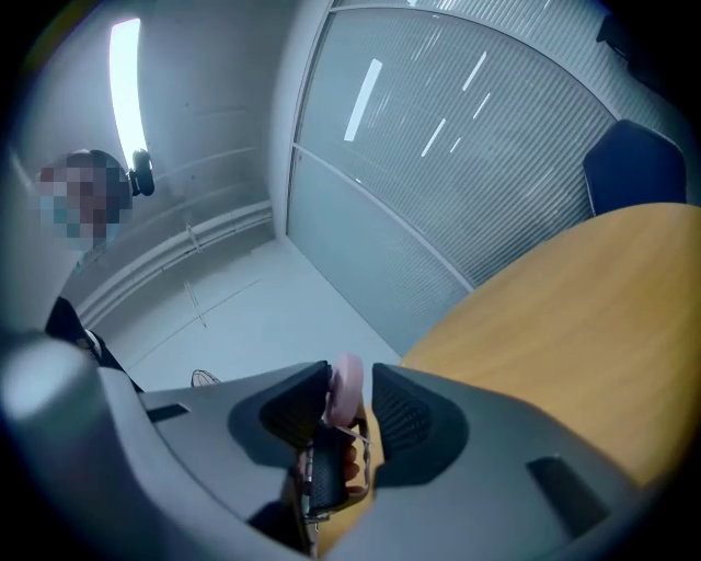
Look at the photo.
Query: I'd like to know which is nearer the camera: the spot at pixel (423, 356) or the spot at pixel (372, 225).
Result: the spot at pixel (423, 356)
Query: Tell me the distance from the viewpoint to the spot at pixel (239, 343). (Unit: m)
Result: 1.365 m
Query: The spot at pixel (348, 127) and the spot at pixel (364, 282): which of them is farther from the lens?
Result: the spot at pixel (364, 282)
Query: please estimate depth for the spot at pixel (470, 196)
(Unit: m)
Result: 0.613 m
Query: distance from the spot at pixel (348, 127) to the spot at pixel (295, 321)? (Unit: m)
Result: 1.650 m
Query: Say the depth of the spot at pixel (295, 321). (Unit: m)
Result: 1.575 m
Query: What's the spatial distance between the spot at pixel (423, 356) and the spot at pixel (364, 282)? (Unit: m)
Result: 0.915 m
Query: I'd like to know the distance between the spot at pixel (470, 196) and the spot at pixel (372, 225). (Unit: m)
Result: 0.605 m
